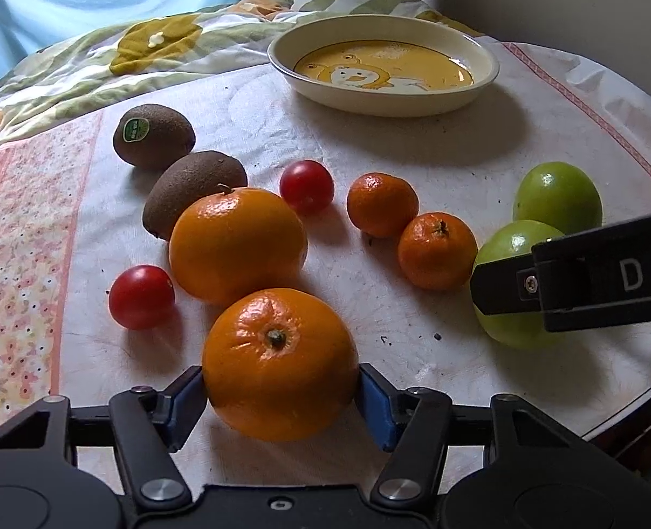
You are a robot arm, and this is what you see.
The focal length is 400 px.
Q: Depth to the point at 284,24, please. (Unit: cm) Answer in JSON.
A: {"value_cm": 80.7}
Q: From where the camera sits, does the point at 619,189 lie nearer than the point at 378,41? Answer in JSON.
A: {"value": true}
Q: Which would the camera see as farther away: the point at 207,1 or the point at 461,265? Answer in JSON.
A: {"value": "point at 207,1"}
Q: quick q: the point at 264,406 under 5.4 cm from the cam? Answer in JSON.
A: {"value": false}
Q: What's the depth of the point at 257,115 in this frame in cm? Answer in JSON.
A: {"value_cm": 30.5}
